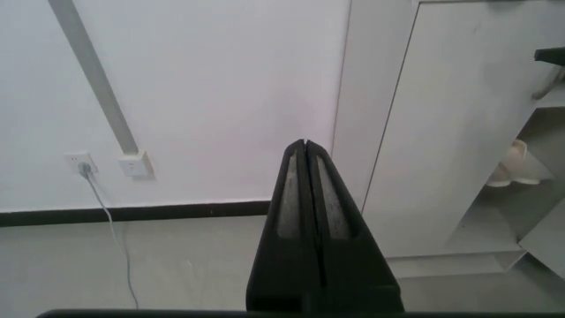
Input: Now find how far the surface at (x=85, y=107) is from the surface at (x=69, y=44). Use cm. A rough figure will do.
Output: roughly 14 cm
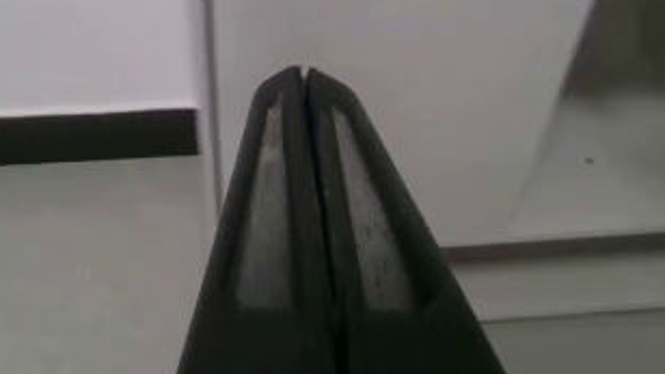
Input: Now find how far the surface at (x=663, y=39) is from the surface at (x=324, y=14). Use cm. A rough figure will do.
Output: roughly 45 cm
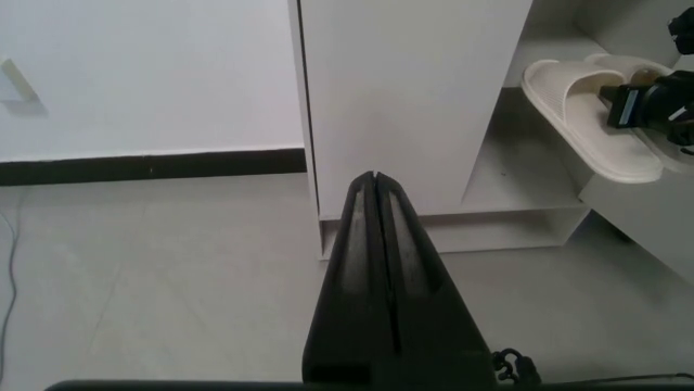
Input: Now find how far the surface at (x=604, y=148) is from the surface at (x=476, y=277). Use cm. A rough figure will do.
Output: roughly 35 cm
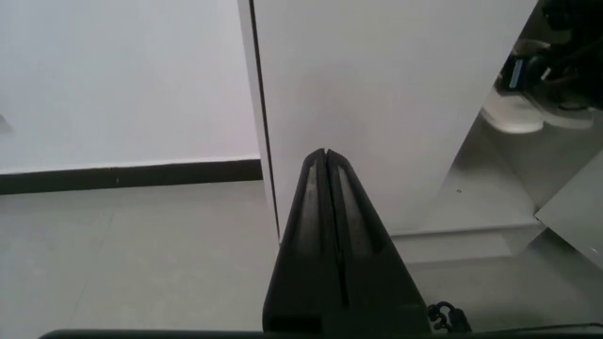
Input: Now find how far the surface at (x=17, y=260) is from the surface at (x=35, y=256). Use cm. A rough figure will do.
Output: roughly 3 cm
